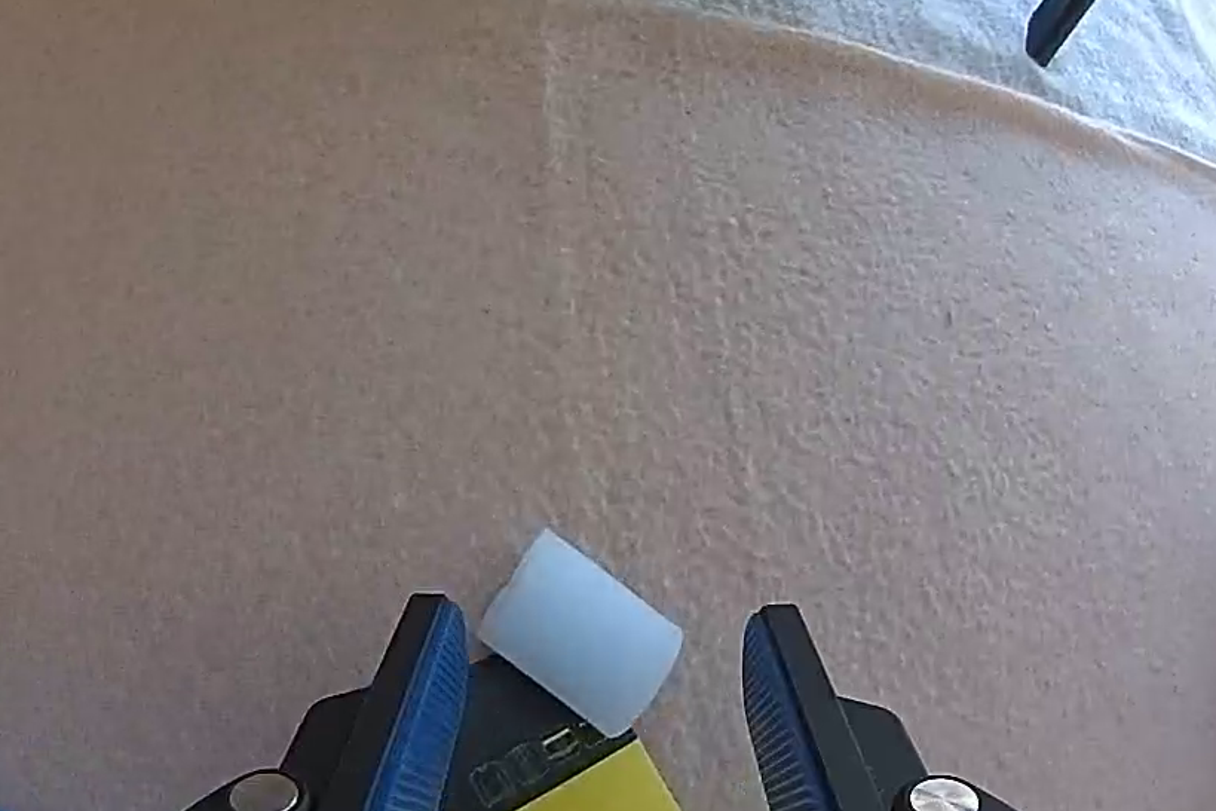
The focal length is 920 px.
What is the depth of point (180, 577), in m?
0.128
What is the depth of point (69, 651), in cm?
11.7
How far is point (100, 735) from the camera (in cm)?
11.5
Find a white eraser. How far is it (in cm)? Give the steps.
Pixel: (563, 618)
Endpoints: (509, 579), (656, 691)
Size in the image = sqrt((656 - 509)**2 + (691 - 579)**2) = 185 px
Actual size ~ 3.0 cm
Depth = focal length * actual size / size in the image = 920 * 3.0 / 185 = 14.9 cm
